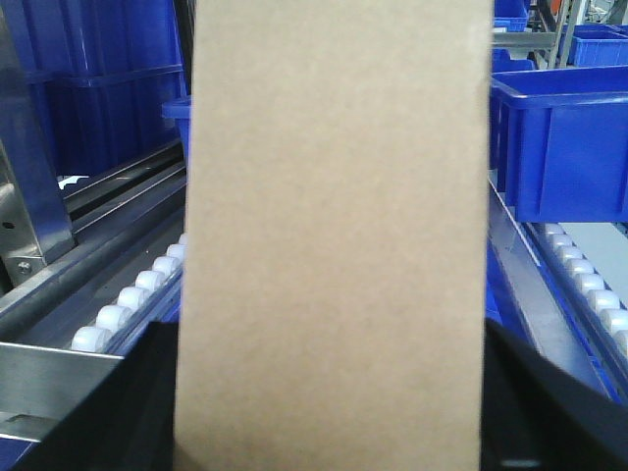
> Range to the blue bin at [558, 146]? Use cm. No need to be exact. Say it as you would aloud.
fifty-nine centimetres
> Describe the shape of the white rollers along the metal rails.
The white rollers look small and rounded.
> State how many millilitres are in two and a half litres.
2,500 millilitres
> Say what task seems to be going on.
The robot seems to be handling an item at a station with rollers and storage bins.
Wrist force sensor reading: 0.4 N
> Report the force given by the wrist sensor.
The wrist sensor reads a force of 0.4 N.
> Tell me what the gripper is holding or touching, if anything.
It seems to be holding a plain tan object that fills the middle of the view.
